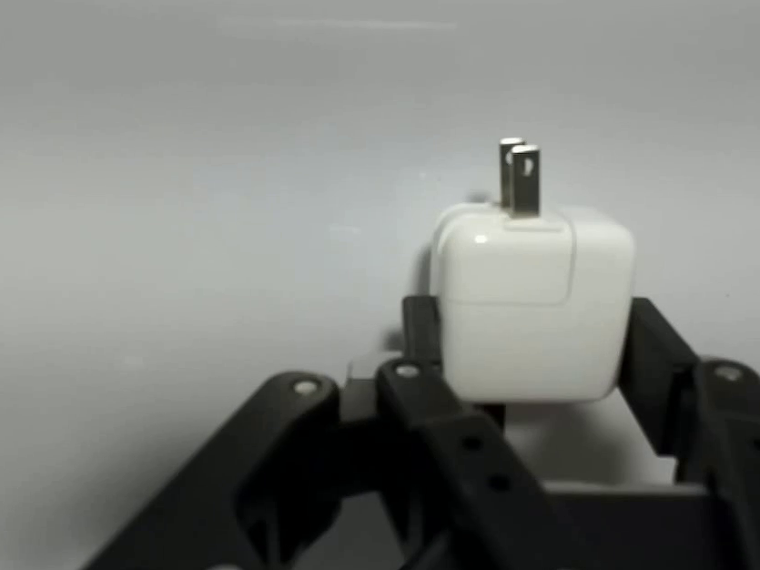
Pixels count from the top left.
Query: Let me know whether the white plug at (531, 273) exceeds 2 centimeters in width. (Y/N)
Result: Y
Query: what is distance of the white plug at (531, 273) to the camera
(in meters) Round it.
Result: 0.15 meters
